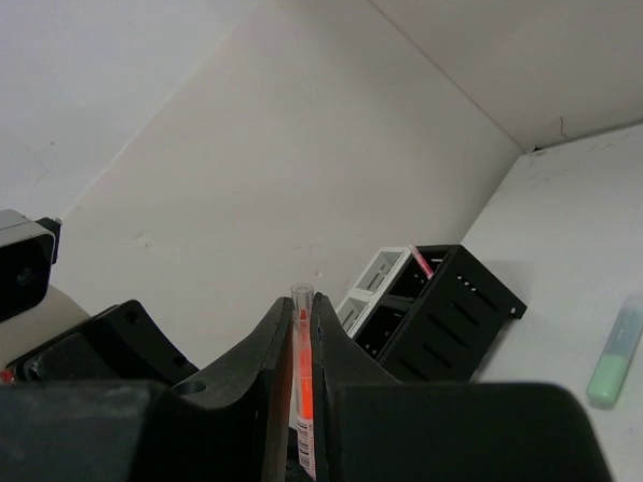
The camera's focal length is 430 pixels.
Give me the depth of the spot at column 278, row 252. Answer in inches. 28.9 in
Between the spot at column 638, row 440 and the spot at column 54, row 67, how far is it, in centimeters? 85.9 cm
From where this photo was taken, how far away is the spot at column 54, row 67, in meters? 0.657 m
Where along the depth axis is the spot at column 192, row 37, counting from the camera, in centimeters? 71.2 cm
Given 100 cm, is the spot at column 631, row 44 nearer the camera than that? yes
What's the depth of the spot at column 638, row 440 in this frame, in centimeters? 34.1 cm
